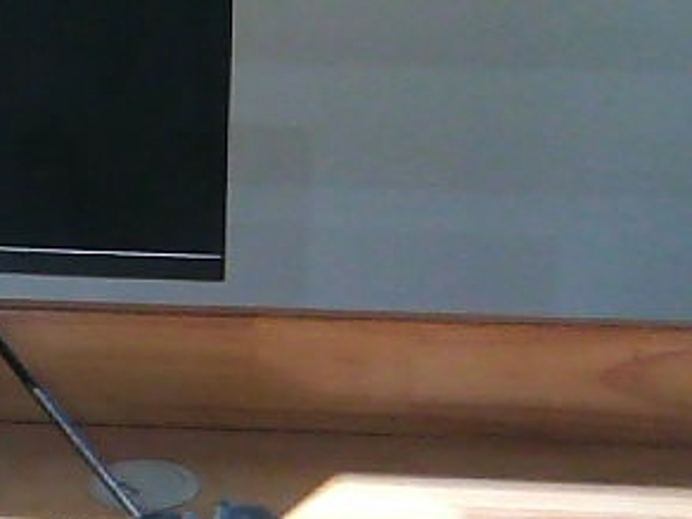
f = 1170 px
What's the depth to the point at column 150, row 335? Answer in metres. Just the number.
0.765
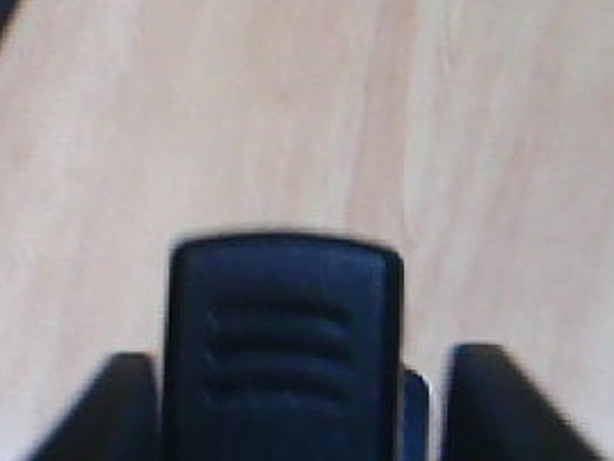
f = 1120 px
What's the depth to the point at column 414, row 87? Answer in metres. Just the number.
0.264
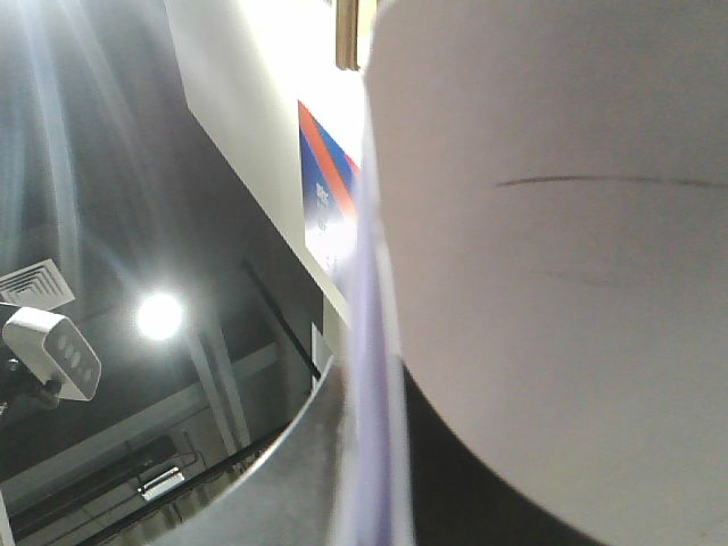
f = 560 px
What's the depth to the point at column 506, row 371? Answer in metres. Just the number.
0.128
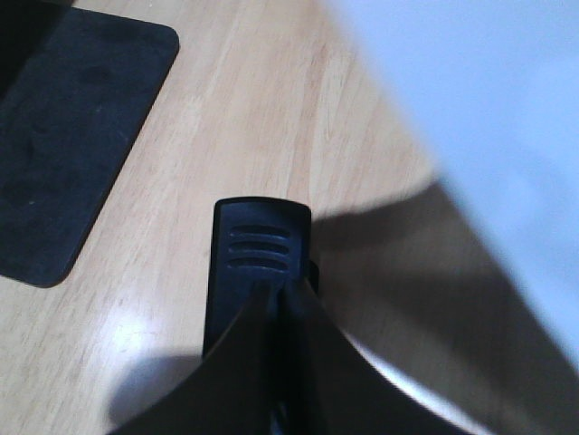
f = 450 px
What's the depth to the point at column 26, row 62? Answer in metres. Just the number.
0.291
